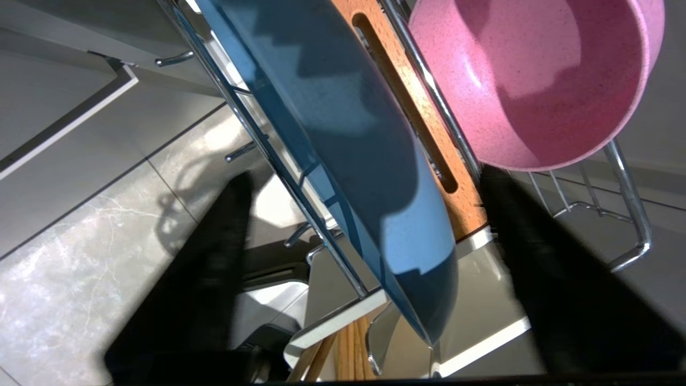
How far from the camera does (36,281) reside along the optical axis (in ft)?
2.751

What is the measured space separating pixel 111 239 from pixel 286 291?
1.720 feet

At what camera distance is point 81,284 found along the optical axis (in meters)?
0.841

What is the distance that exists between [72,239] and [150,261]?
0.187m

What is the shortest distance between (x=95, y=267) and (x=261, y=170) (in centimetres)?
46.6

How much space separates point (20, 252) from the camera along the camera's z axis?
0.823m

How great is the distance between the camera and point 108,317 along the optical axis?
0.858 meters

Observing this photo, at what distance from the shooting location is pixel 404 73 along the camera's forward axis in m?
0.174

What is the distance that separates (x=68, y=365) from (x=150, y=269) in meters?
0.342

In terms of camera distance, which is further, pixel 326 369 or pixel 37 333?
pixel 37 333

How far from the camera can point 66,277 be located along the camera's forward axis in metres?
0.837

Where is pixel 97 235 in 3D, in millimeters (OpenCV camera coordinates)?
(-573, 89, 819)

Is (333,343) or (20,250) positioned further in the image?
(20,250)

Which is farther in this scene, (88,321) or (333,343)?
(88,321)

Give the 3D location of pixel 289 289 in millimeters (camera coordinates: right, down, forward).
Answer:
(-83, 149, 565)

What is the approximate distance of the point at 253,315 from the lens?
583 millimetres

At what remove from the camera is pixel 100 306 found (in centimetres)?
85.3
